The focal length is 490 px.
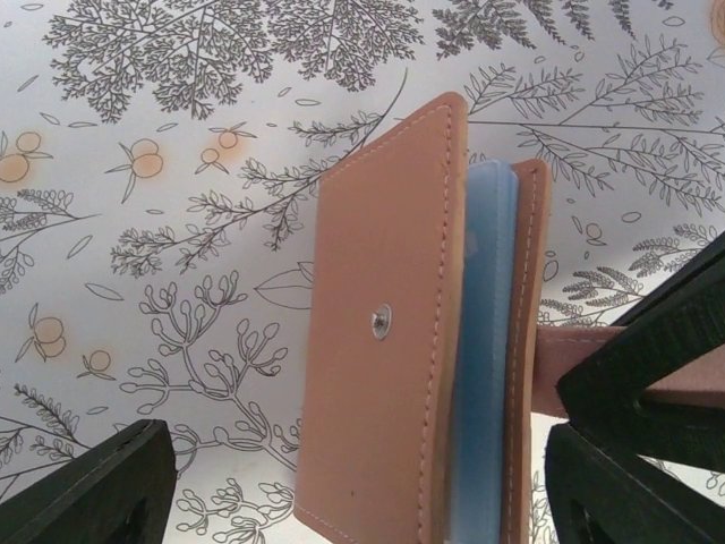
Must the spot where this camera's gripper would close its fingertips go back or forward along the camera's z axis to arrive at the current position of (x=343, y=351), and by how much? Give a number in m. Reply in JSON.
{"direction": "forward", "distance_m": 0.043}

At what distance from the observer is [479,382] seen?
0.374 ft

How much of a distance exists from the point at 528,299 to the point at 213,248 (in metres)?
0.108

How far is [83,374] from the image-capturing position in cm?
15.9

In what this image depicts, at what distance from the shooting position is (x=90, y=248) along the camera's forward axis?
167 millimetres

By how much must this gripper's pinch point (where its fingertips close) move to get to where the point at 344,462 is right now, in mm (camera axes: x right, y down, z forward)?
(-5, 16, 32)

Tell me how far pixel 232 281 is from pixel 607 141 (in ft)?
0.498

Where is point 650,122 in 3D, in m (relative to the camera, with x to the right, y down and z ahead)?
(0.114, -0.059, 0.194)

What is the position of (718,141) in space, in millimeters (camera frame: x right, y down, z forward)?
(141, -52, 195)

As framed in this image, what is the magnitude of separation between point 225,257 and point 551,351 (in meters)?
0.110

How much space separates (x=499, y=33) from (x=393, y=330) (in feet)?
0.471

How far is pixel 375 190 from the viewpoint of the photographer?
134 millimetres

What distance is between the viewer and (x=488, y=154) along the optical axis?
18.6 centimetres

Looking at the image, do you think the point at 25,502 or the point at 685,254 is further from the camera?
the point at 685,254

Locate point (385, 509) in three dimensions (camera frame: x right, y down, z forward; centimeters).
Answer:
(0.5, 5.3, 10.9)

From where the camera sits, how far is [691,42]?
0.665 feet

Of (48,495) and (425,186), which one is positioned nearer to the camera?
(48,495)

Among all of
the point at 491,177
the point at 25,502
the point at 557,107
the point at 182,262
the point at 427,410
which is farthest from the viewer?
the point at 557,107

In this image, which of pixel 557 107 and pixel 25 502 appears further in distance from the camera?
pixel 557 107

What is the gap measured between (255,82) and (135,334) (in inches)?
4.01

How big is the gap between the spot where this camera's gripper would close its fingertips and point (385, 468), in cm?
2.0

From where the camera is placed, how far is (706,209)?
0.619ft

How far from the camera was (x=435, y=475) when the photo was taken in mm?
98

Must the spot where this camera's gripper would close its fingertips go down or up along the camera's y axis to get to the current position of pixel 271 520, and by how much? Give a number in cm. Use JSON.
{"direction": "down", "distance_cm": 4.5}

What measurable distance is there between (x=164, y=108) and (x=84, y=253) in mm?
60

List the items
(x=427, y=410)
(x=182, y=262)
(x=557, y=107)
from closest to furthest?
(x=427, y=410) → (x=182, y=262) → (x=557, y=107)

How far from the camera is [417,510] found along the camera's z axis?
0.099 meters
